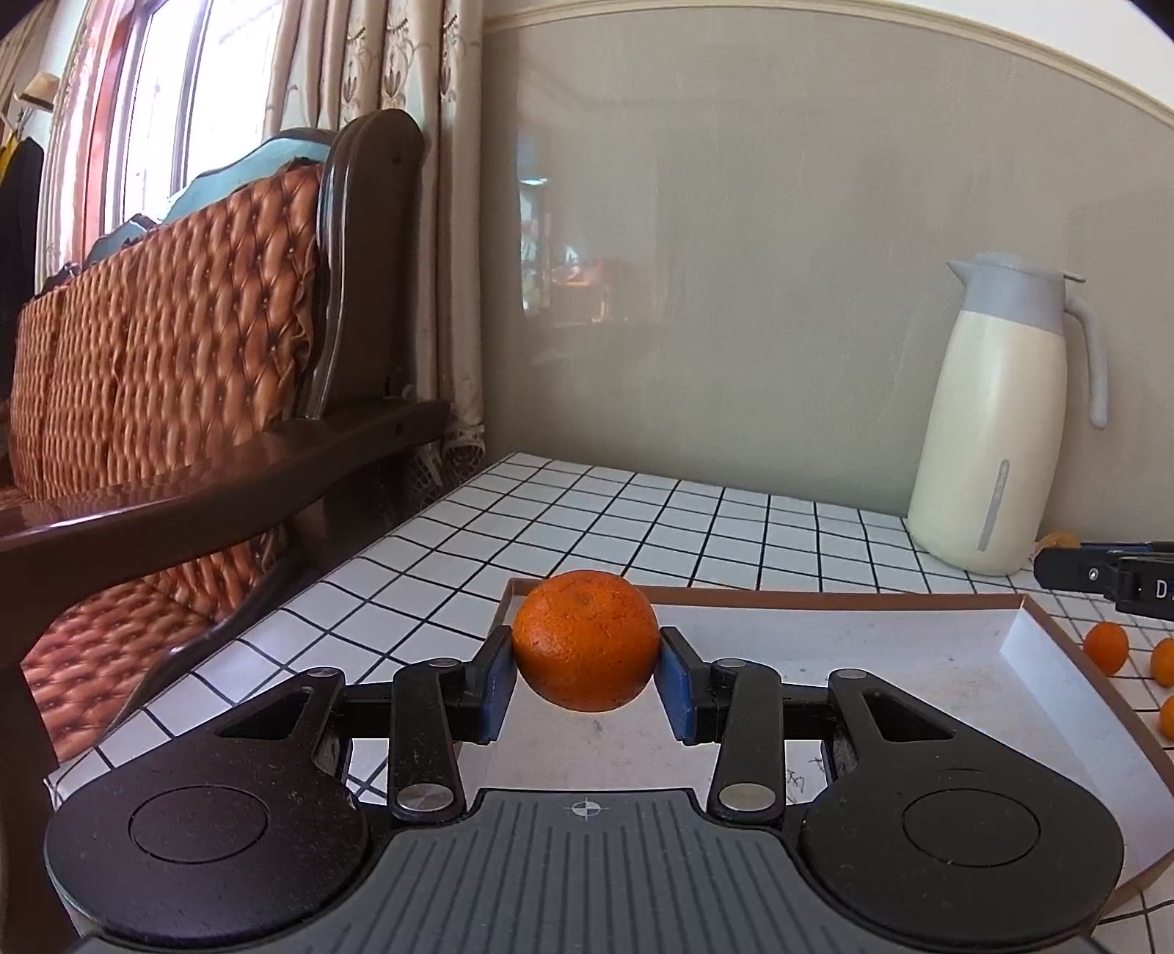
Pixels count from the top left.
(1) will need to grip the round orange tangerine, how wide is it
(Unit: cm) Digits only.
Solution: 3.7
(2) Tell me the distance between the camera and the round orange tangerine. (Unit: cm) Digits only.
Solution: 12.8
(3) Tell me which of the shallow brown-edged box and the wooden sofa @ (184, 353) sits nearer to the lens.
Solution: shallow brown-edged box
